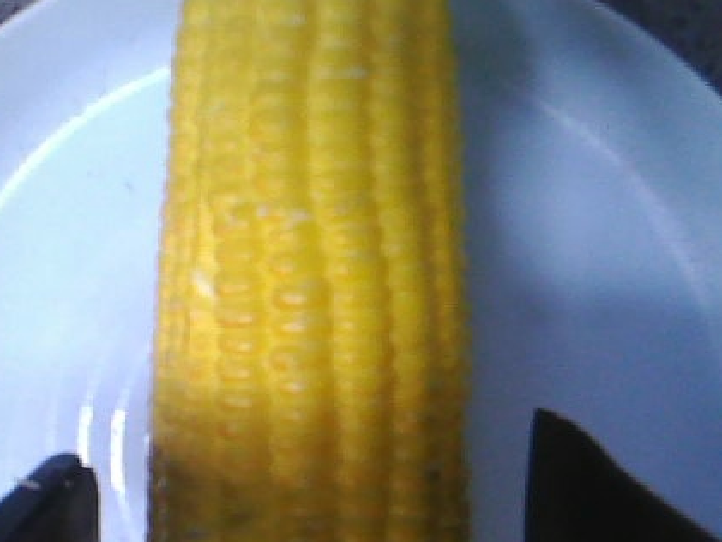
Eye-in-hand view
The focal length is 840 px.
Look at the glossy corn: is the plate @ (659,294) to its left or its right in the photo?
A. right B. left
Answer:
A
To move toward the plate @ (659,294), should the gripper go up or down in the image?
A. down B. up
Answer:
B
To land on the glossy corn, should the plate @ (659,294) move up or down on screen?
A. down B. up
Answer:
A
